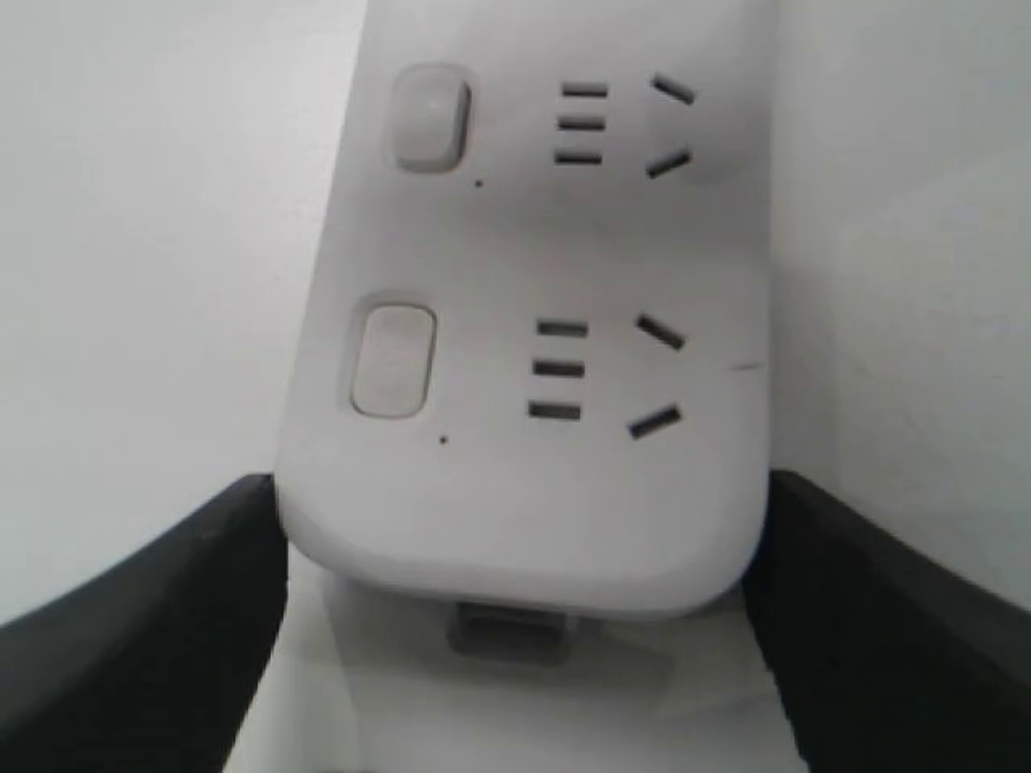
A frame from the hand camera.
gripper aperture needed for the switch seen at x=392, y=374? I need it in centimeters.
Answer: 1.1 cm
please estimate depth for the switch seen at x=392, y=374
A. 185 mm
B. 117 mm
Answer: B. 117 mm
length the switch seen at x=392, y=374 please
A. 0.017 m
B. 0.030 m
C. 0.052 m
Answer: A. 0.017 m
